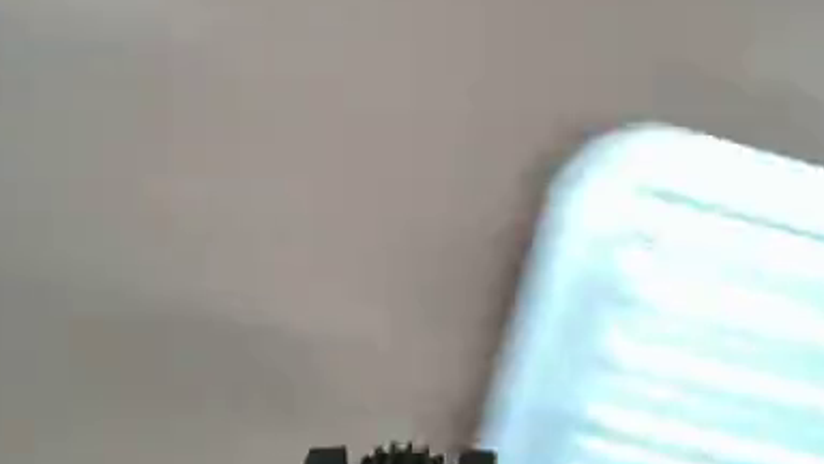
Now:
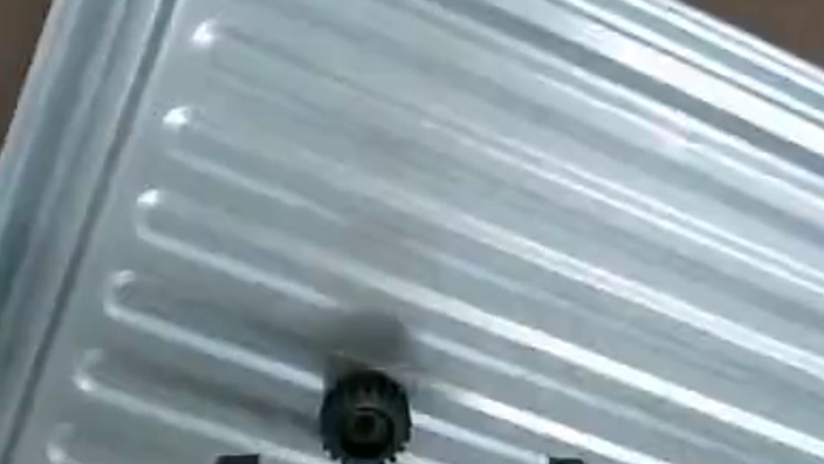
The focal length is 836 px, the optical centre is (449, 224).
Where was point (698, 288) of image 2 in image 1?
out of view
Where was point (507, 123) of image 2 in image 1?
out of view
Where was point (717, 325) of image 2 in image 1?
out of view
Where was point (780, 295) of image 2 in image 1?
out of view
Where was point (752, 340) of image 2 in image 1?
out of view
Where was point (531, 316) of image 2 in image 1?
out of view
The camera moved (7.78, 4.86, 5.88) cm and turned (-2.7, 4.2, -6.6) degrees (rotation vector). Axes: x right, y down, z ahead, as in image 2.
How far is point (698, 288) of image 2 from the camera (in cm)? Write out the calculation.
Same point in image 1: out of view, so can't triangulate
Depth ≈ 20.5 cm
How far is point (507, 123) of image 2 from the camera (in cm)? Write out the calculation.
Same point in image 1: out of view, so can't triangulate
Depth ≈ 19.2 cm
